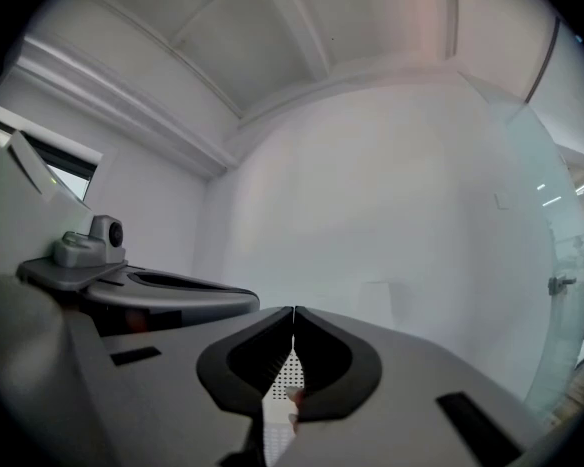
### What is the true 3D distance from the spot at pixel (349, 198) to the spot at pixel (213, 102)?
2.265 meters

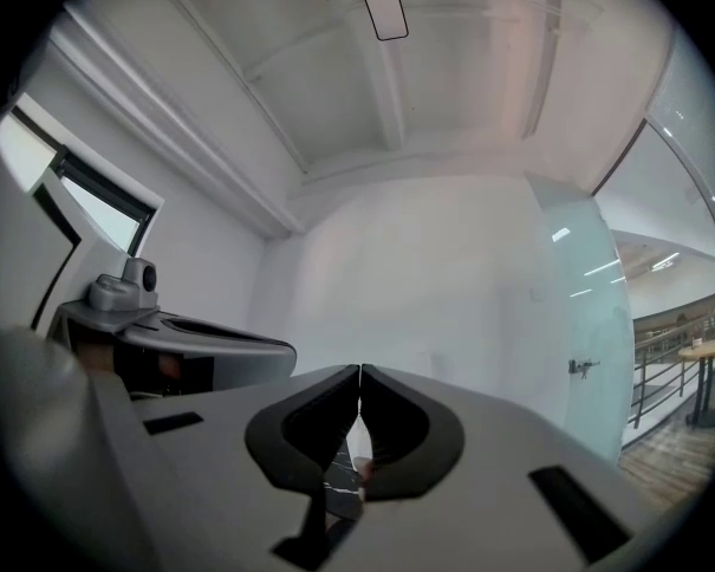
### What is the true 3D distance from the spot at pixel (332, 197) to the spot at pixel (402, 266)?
1.052 meters

